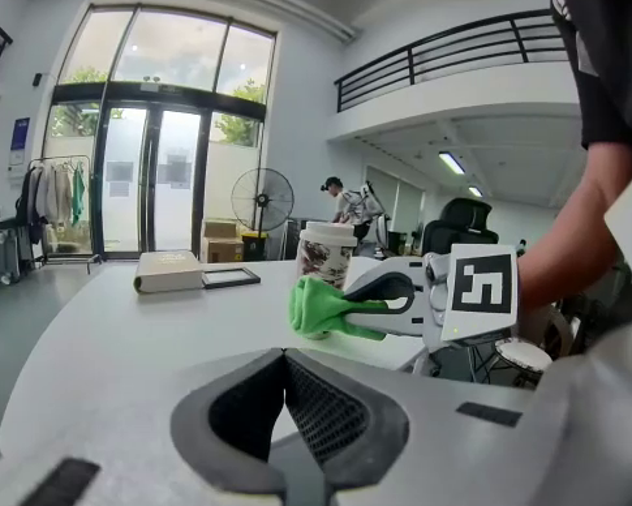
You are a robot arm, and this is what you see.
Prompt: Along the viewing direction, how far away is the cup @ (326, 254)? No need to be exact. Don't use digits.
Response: two hundred eighty-four millimetres

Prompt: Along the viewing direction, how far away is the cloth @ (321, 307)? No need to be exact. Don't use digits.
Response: two hundred forty-one millimetres

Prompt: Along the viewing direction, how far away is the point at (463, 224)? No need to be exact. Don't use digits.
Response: nine hundred eighty-six millimetres

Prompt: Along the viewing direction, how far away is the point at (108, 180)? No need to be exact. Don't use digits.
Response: one thousand seven hundred thirty-six millimetres

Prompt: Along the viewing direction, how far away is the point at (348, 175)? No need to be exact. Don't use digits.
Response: three thousand nine hundred seventy-six millimetres

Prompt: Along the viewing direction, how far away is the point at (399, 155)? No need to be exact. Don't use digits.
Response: four thousand four hundred six millimetres

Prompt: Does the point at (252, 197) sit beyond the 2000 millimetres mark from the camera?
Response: yes

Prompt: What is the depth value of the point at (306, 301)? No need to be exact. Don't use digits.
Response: two hundred thirty-five millimetres

